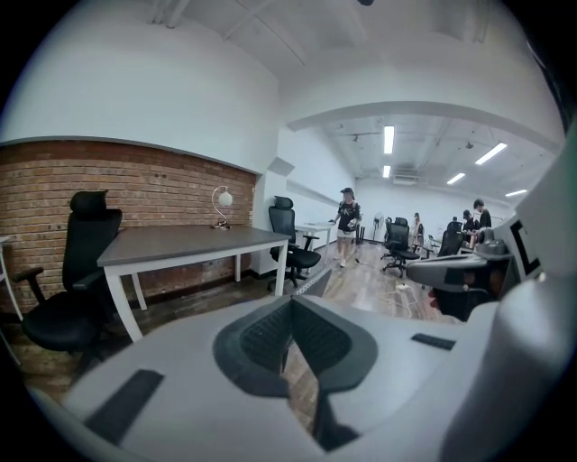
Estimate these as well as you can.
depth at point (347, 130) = 2.50 meters.
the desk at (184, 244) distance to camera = 0.59 meters.
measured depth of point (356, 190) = 5.38 meters.
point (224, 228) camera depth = 1.15 meters.
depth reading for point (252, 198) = 1.67 meters.
